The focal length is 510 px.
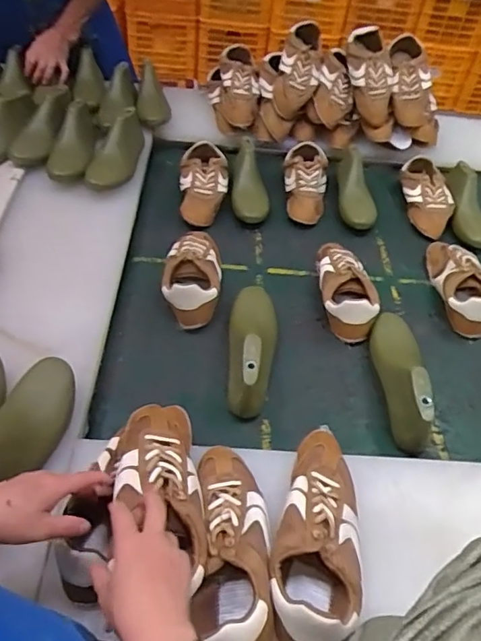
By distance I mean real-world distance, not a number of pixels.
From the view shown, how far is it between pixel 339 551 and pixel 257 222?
70.6 centimetres

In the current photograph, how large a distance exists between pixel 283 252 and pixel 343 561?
0.689 m

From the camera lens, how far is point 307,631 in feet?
1.634

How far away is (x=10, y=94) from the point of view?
107.4cm

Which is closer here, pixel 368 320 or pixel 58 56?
pixel 368 320

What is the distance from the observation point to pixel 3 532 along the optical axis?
0.451m

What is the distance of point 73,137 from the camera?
1.021 meters

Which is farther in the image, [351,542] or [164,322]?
[164,322]

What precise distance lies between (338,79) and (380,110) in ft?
0.412

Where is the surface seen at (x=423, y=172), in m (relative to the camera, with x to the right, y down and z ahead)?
(0.423, -0.342, 1.178)

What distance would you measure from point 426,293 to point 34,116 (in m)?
0.912

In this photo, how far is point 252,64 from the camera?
47.70 inches

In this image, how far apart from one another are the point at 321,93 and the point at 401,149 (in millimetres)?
245

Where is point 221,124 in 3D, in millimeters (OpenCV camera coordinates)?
(-44, -468, 1218)

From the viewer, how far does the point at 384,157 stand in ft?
4.212

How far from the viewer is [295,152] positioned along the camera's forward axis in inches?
46.89

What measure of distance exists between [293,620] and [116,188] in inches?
32.55

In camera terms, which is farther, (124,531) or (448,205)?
(448,205)

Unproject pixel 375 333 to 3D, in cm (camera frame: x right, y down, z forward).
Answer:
(23.3, 2.3, 87.8)

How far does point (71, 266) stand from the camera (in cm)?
91.8

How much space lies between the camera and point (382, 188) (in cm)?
122.5

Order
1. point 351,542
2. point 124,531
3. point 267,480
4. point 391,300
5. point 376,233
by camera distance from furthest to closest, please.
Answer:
point 376,233 > point 391,300 > point 267,480 > point 351,542 > point 124,531

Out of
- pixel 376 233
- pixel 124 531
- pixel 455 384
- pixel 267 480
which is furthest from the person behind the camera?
pixel 376 233
